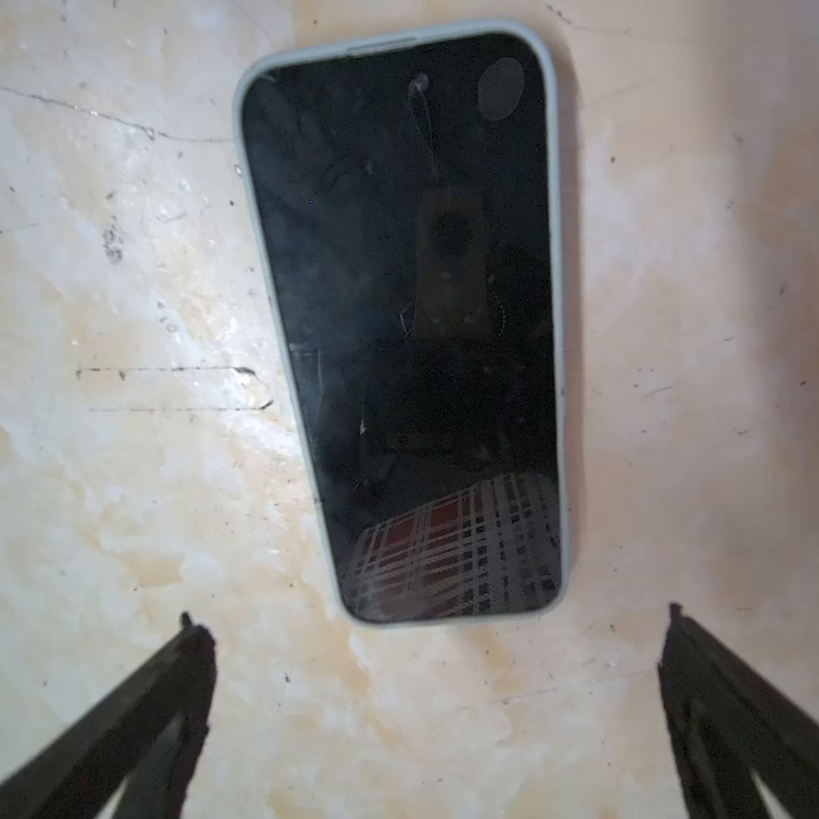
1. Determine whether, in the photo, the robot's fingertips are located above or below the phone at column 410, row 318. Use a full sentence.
In the photo, the robot's fingertips are below the phone at column 410, row 318.
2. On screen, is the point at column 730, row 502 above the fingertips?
Yes.
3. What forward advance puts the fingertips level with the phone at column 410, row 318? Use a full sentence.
Projected onto the approach axis, the distance from the fingertips to the phone at column 410, row 318 comes to 2 in.
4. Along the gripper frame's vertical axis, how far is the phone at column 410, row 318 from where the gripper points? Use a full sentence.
The up/down offset of the phone at column 410, row 318 from the tool axis, in the gripper frame, is 2 in up.
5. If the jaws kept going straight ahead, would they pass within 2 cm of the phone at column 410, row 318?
No
